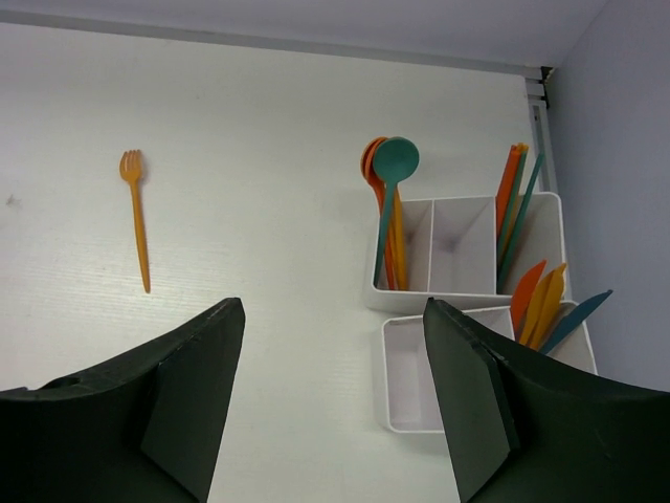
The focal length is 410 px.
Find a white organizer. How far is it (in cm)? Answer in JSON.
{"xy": [450, 233], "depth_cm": 44.5}
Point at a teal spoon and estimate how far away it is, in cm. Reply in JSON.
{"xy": [396, 154], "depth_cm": 36.4}
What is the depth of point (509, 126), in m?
0.54
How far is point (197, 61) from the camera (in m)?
0.54
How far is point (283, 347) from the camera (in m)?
0.42
